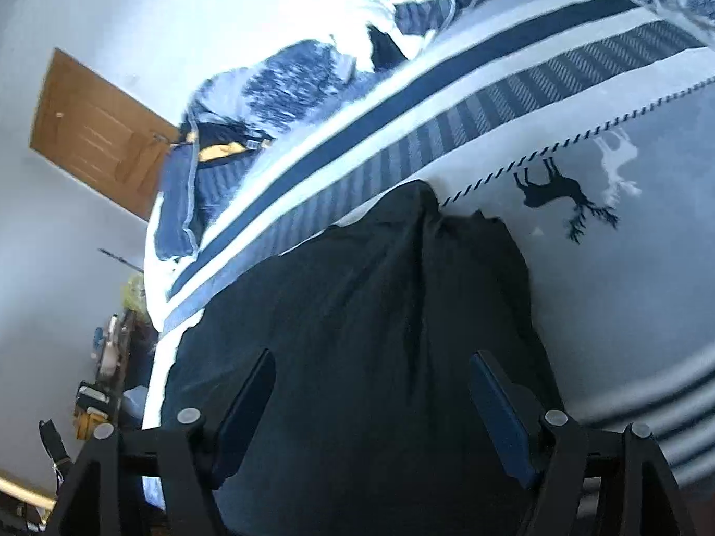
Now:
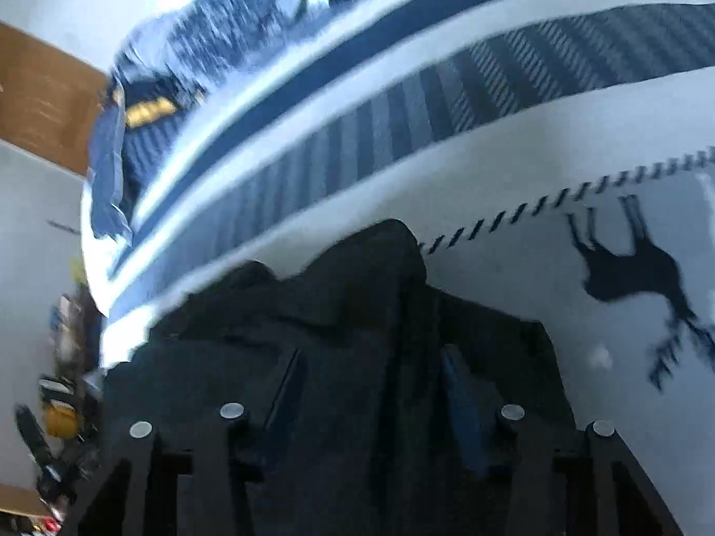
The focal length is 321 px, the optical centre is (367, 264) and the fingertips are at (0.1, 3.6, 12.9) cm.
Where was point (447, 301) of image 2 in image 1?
[448, 218]
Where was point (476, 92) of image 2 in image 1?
[469, 123]
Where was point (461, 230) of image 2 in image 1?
[460, 192]
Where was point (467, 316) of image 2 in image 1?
[460, 223]
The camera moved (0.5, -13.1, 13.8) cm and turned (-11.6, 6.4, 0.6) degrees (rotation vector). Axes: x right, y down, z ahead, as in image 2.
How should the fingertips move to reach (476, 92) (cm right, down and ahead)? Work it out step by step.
Same point in image 1: (469, 123)
Lens distortion: too large to triangulate
Depth ≈ 21.5 cm
Right of the camera ≈ 8.5 cm
Down from the camera ≈ -13.5 cm
Offset = (right, down, depth) - fingertips = (8.5, -13.5, 21.5) - (0.1, 3.6, 12.9) = (8.4, -17.1, 8.6) cm
Between the fingers? no
